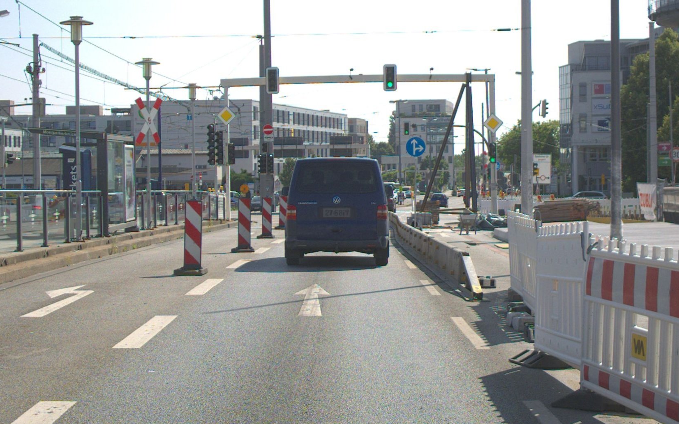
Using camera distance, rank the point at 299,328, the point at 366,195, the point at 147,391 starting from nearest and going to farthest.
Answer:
the point at 147,391 → the point at 299,328 → the point at 366,195

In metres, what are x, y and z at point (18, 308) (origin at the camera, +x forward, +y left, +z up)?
(16.37, 3.73, -1.12)

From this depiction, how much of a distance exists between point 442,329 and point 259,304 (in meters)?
3.61

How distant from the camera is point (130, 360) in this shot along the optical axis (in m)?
11.7

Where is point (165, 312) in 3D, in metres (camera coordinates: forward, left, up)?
(15.96, 1.97, -1.14)

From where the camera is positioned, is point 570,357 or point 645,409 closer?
point 645,409

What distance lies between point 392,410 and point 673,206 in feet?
133

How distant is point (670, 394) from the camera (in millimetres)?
7857

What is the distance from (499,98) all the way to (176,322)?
138 ft

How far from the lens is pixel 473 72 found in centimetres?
5537

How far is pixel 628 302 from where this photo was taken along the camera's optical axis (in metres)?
8.61

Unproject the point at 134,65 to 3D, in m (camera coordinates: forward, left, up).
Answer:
(37.24, 5.43, 3.86)

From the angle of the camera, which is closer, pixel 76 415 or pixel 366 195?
pixel 76 415

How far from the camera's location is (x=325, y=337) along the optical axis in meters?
13.5

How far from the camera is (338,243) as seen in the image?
24.2m

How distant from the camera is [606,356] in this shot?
29.7 feet

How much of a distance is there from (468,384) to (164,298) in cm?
804

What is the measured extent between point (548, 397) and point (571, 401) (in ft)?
0.87

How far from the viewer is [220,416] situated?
351 inches

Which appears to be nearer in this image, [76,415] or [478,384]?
[76,415]

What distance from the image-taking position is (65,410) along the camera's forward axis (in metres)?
9.20

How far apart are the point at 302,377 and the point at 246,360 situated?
1159 mm

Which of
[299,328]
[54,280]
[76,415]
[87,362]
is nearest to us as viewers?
[76,415]
